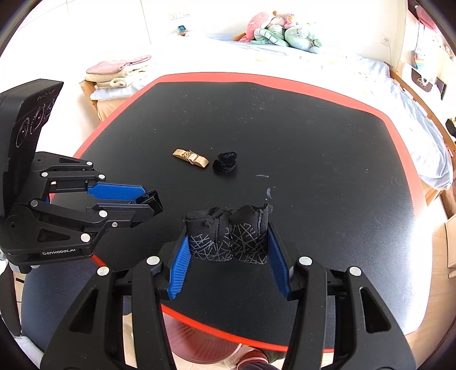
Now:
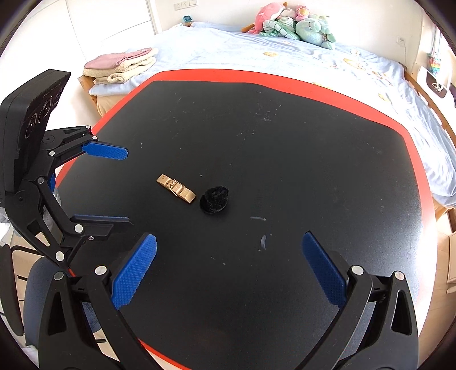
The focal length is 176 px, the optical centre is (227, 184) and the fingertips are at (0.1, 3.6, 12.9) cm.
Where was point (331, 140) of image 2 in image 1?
[318, 122]
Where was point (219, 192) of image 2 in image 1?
[229, 154]
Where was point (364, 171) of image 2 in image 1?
[349, 144]
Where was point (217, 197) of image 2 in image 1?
[228, 158]
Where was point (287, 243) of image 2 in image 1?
[288, 194]
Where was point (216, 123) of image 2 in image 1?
[220, 112]
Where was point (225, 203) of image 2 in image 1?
[234, 163]
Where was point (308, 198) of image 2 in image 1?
[302, 162]
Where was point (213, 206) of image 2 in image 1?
[225, 165]
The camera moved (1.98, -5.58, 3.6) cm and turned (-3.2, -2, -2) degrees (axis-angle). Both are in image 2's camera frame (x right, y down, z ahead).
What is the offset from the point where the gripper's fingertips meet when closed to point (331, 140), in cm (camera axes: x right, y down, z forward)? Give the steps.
Match in image 1: (318, 122)
Lens distortion: too large to triangulate
Depth ≈ 22.5 cm
Right of the camera ≈ 15.5 cm
Down from the camera ≈ -6.6 cm
Offset = (right, down, depth) - fingertips = (15.5, -6.6, 22.5) - (0.1, 3.6, 12.9) = (15.4, -10.2, 9.6) cm
Between the fingers? no
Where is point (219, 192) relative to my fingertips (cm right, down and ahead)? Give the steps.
Match in image 1: (229, 154)
Lens distortion: small
Corrected for the turn = (229, 154) rotated by (3.2, 2, 2) degrees = (236, 144)
Shift in y = 144 - 192 = -48 px
Pixels from centre = 144 - 184 = -40 px
Depth = (focal length · move down - pixels from centre · move ahead) / shift = (176 · (-5.58) - (-40) · 3.6) / (-48) = (-982.08 - (-144)) / (-48) = -838.08 / (-48) = 17.5 cm
Right of the camera = (x - centre x) · depth / focal length = (219 - 227) · 17.5 / 176 = -0.8 cm
Down from the camera = (y - centre y) · depth / focal length = (192 - 184) · 17.5 / 176 = 0.8 cm
Offset = (right, down, depth) - fingertips = (-0.8, 0.8, 17.5) - (0.1, 3.6, 12.9) = (-0.9, -2.8, 4.6) cm
Between the fingers? no
